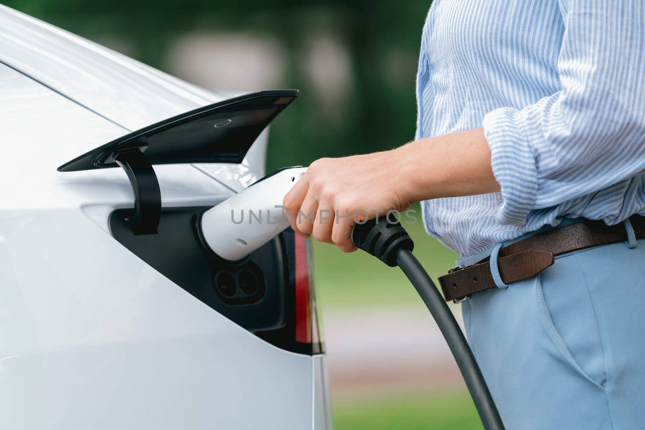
sensor-to-shirt cuff distance - 977 mm.
camera depth of the belt loop @ x=495, y=267 - 1097 mm.
Euclidean distance the belt buckle @ x=452, y=271 to the belt loop @ x=495, y=267 - 79 mm.
viewer distance to the spot at x=162, y=259 - 1146 mm.
